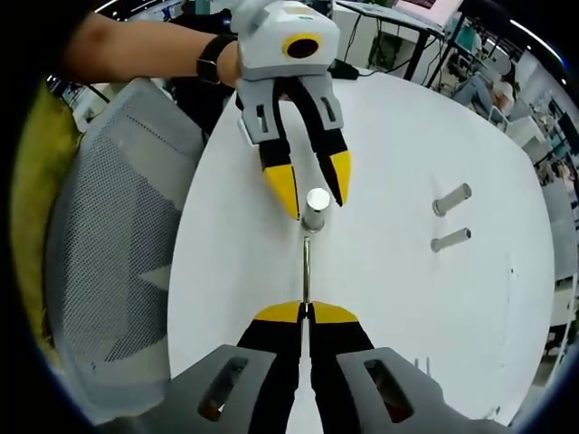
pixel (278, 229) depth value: 21.1cm
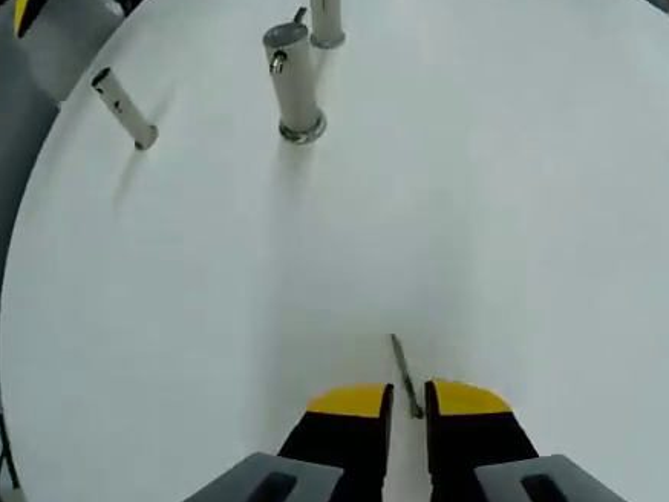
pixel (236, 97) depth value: 18.3cm
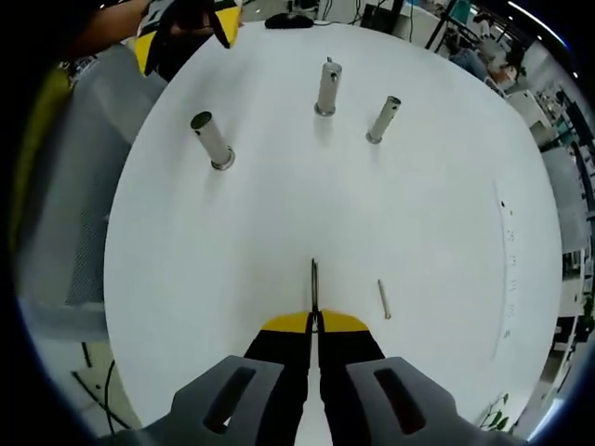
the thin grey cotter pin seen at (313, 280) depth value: 16.1cm
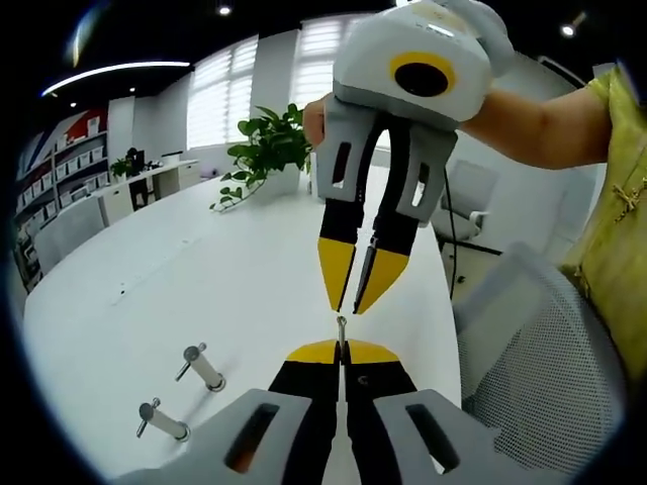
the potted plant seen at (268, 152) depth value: 65.5cm
